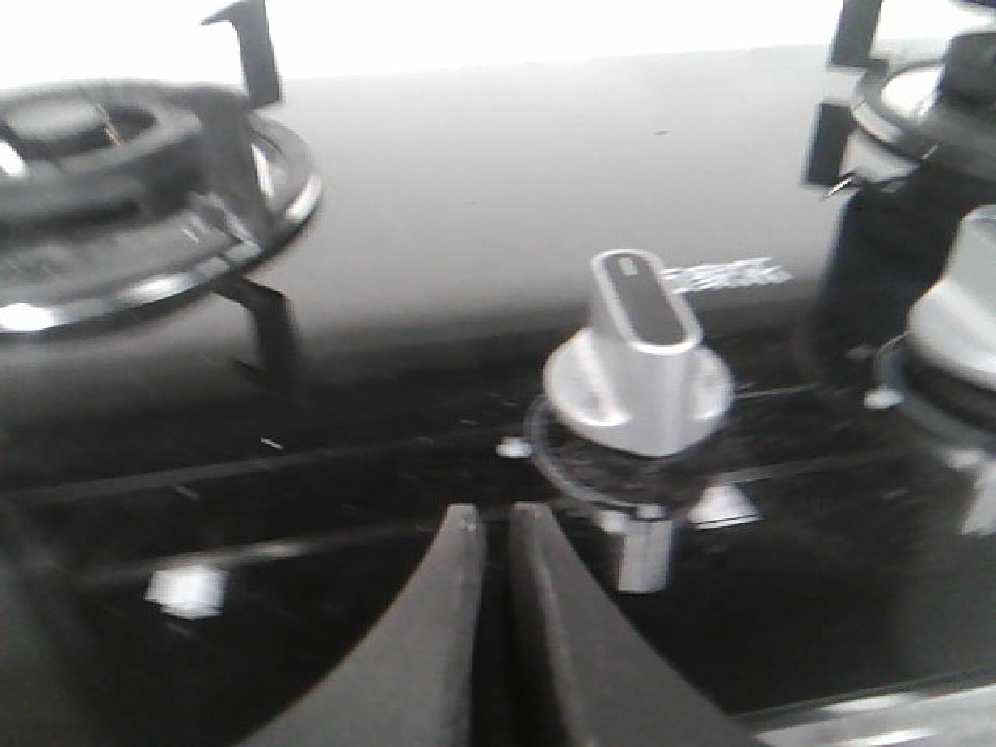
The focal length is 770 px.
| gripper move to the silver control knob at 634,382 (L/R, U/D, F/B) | Right by 30 mm; up by 6 mm; forward by 54 mm. |
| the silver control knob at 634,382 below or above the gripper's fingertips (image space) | Above. |
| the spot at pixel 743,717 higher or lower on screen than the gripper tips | Lower. |
